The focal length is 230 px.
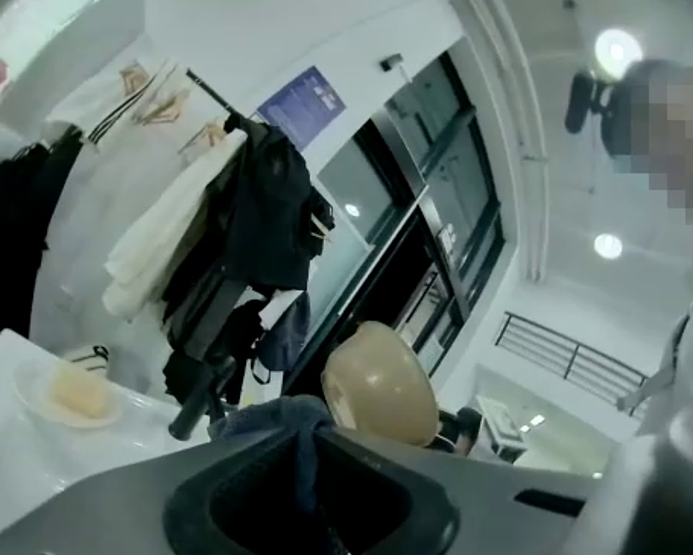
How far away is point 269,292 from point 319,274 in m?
0.89

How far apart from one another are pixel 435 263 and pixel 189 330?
266.3 centimetres

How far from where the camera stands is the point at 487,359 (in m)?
4.08

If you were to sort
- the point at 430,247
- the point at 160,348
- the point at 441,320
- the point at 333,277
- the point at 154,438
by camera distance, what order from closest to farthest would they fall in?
the point at 154,438 → the point at 160,348 → the point at 333,277 → the point at 430,247 → the point at 441,320

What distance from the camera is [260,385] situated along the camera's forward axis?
2.800ft

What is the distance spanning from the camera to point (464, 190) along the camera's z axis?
2989mm

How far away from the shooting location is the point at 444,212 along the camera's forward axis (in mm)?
2724

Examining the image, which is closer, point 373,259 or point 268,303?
point 268,303

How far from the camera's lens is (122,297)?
46.0cm

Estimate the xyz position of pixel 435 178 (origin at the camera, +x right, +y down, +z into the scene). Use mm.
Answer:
(973, -1073, 2451)

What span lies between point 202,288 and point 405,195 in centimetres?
198.9

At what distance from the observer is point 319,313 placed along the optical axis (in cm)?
183.9

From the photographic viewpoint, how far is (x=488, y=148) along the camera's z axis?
3.00 m

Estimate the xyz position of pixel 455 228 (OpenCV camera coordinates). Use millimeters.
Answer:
(1428, -655, 3005)

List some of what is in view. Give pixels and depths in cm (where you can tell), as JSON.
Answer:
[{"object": "bowl", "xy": [380, 386]}, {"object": "cloth", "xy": [307, 496], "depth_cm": 7.5}]

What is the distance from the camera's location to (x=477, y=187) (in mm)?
3275

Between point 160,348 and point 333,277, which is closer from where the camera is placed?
point 160,348

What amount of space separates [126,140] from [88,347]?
83.0cm
